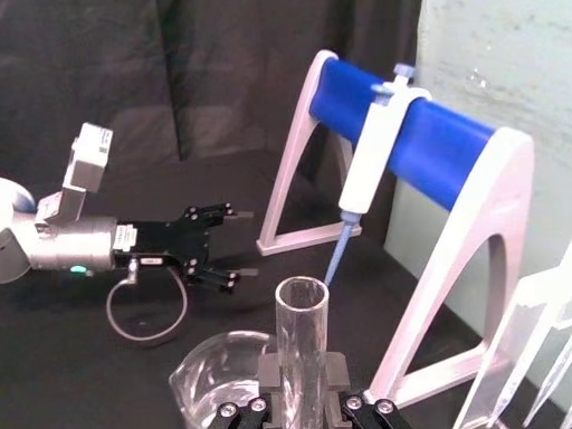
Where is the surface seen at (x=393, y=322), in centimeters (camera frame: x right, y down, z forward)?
(13.1, 13.2, 53.7)

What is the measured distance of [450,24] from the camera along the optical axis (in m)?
0.819

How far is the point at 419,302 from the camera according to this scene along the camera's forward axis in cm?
37.1

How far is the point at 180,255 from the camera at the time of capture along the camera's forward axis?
0.449m

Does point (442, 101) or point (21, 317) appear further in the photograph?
point (442, 101)

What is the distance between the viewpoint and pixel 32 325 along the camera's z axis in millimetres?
493

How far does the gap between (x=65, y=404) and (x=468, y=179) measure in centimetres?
41.7

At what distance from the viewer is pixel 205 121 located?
0.870m

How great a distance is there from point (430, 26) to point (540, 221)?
41.6 centimetres

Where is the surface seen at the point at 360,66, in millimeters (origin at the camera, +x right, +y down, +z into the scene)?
(148, -295, 891)

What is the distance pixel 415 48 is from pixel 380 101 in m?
0.578

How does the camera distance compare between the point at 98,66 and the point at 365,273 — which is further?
the point at 98,66

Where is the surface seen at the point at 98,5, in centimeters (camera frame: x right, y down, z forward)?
(-29.6, -33.1, 68.7)

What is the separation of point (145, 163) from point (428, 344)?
616mm

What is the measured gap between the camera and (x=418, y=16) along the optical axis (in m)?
0.855

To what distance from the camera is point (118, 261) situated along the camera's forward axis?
17.76 inches

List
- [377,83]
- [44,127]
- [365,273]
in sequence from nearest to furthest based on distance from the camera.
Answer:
[377,83]
[365,273]
[44,127]

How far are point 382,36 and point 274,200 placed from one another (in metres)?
0.459

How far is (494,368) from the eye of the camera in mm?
358

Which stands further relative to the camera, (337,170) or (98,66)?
(337,170)

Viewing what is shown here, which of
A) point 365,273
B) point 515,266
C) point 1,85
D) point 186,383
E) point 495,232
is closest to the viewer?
point 186,383

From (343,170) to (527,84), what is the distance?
343mm

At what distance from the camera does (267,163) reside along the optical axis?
34.86 inches
